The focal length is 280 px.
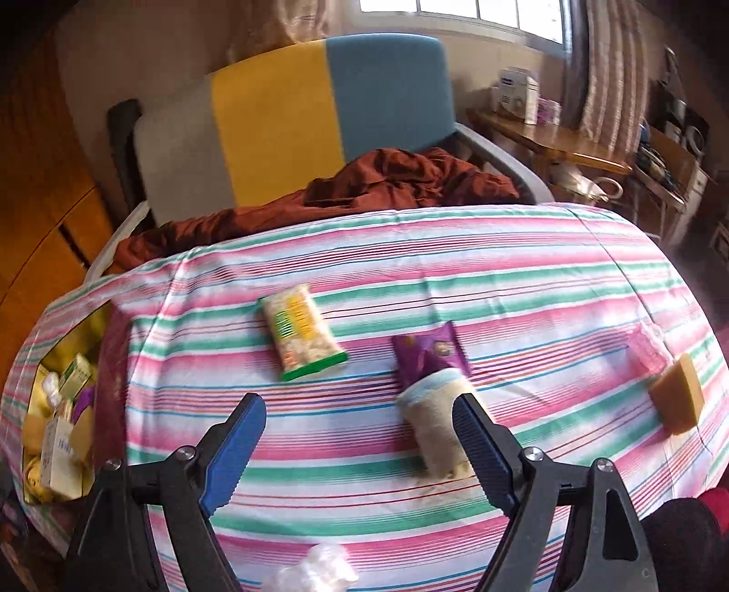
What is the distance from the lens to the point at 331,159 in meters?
0.767

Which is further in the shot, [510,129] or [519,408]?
[510,129]

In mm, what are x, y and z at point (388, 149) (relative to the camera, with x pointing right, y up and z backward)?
(61, 345, -498)

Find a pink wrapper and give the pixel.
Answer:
(647, 346)

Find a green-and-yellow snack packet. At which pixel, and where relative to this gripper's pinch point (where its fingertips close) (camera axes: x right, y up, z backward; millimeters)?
(303, 337), offset (-51, 18, -121)

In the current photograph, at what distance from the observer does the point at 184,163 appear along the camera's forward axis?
712mm

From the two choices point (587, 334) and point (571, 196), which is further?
point (571, 196)

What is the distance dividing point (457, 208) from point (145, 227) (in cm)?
106.4

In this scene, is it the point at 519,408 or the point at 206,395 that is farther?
the point at 206,395

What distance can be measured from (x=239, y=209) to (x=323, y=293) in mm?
238

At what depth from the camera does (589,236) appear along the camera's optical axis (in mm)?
332

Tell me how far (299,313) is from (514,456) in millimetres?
229

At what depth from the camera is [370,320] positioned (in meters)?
0.278

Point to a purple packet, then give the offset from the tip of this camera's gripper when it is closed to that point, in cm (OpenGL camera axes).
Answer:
(428,355), offset (5.4, 0.6, -8.5)

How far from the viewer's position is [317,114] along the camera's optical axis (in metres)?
0.669

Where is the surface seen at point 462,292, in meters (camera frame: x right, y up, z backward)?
(0.113, 0.027, -0.289)

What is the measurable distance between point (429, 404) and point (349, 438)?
0.237ft

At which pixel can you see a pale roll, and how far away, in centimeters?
(433, 428), 17.1 centimeters

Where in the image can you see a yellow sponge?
[679, 401]

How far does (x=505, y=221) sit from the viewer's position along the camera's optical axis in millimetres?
363

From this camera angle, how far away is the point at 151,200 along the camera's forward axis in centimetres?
77.5

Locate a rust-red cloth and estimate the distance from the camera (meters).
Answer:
[387,182], 0.513 meters

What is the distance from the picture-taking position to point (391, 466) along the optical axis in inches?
7.42
